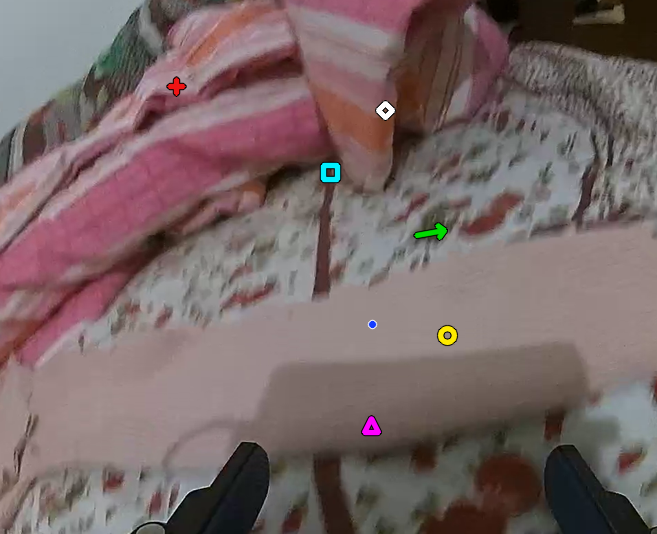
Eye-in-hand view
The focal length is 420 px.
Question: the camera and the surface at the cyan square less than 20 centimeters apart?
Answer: no

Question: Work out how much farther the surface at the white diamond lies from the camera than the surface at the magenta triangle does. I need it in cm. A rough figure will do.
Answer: Around 13 centimeters, I think.

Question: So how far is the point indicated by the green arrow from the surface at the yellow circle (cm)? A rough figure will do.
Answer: Straight line: 8 centimeters.

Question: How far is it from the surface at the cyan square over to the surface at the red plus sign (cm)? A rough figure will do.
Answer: 18 centimeters

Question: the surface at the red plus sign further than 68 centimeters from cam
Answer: no

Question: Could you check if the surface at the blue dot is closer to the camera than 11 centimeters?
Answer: no

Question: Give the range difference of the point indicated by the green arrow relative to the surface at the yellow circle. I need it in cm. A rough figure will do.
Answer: About 7 centimeters further away.

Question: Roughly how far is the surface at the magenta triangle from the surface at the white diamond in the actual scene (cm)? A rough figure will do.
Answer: Roughly 20 centimeters in a straight line.

